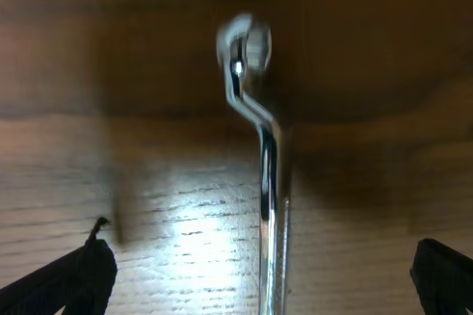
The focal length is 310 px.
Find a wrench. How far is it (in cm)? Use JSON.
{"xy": [243, 37], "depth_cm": 8.5}
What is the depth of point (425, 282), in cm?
8.8
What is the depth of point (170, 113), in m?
0.091
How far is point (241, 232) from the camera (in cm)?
10.4
